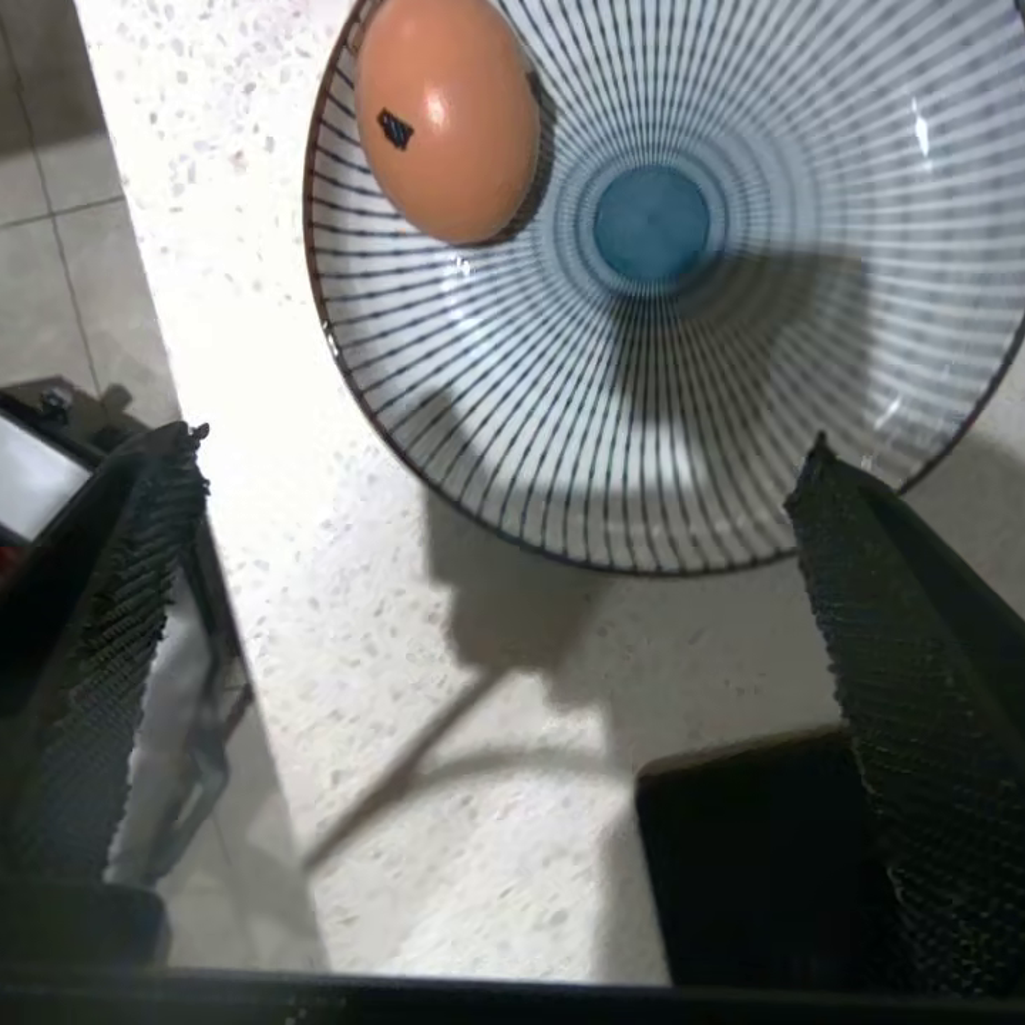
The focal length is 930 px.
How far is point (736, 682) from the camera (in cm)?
26.9
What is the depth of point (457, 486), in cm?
24.2
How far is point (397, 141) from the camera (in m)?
0.206
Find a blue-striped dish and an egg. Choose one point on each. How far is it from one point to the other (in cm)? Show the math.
Blue-striped dish: pixel (756, 282), depth ≈ 24.3 cm
Egg: pixel (446, 108), depth ≈ 20.1 cm
Offset in the image plane ≈ 8.8 cm
Depth offset = 24.3 - 20.1 = 4.2 cm
Distance = sqrt(offset in the image plane^2 + depth offset^2) = sqrt(8.8^2 + 4.2^2) = 9.8 cm
